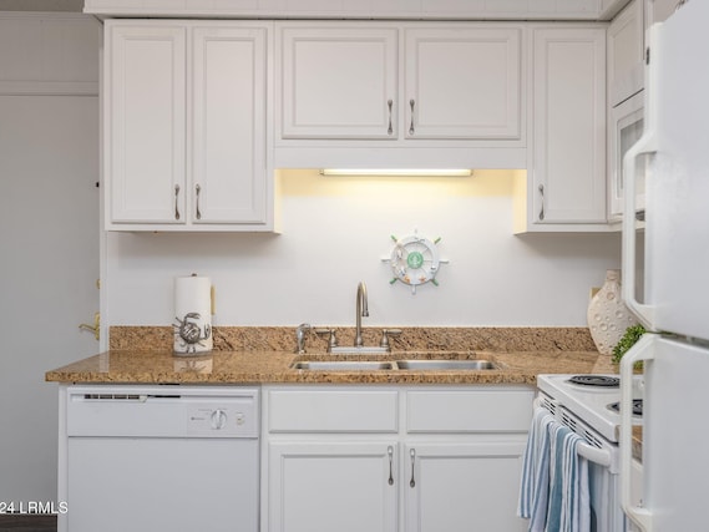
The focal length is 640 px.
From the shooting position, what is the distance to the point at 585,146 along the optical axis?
255cm

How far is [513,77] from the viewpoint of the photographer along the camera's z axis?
2.55 m

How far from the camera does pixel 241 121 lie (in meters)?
2.56

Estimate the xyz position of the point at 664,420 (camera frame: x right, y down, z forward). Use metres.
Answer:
(0.47, 0.24, 0.96)

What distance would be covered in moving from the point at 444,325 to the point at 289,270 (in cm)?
74

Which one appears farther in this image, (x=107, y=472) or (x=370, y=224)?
(x=370, y=224)

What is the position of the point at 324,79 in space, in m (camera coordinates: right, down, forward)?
(-0.12, -0.75, 2.55)

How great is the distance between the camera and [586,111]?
256 cm

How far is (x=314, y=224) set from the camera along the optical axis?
2872 millimetres

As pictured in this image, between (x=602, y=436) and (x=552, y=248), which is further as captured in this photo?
(x=552, y=248)

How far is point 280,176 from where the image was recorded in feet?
9.27

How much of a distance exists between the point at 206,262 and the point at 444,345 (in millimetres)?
1130

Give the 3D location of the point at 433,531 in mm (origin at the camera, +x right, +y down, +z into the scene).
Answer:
(279, 941, 2251)

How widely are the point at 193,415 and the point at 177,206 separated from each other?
0.84 m

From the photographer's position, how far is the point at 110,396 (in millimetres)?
2259

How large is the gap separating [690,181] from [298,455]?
1.71 metres

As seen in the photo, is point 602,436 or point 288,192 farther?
point 288,192

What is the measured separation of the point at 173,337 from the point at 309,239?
2.38 feet

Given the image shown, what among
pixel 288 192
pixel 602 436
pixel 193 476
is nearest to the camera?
pixel 602 436

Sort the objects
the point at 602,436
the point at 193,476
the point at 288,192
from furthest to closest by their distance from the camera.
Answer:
the point at 288,192 > the point at 193,476 > the point at 602,436

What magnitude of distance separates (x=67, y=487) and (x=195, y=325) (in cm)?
75

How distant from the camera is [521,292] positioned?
287 cm

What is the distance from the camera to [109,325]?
2863 millimetres
